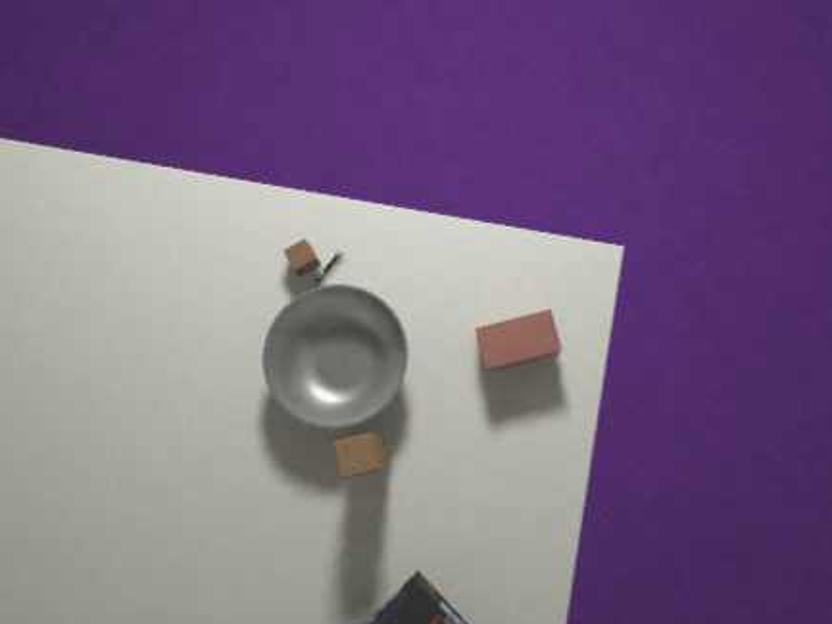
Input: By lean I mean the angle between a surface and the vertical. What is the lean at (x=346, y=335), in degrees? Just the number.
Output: 87
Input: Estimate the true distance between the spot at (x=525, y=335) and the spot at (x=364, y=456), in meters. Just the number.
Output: 0.20
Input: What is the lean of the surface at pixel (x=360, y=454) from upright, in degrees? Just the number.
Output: 89
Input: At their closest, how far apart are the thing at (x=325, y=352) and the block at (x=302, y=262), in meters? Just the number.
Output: 0.04
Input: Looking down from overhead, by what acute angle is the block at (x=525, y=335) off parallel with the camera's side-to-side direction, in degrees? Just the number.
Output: 13
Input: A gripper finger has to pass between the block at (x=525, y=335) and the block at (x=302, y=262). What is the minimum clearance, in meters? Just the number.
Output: 0.19
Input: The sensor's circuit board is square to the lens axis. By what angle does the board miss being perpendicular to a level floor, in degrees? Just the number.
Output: 78
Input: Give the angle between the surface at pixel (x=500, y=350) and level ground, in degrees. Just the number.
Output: 0
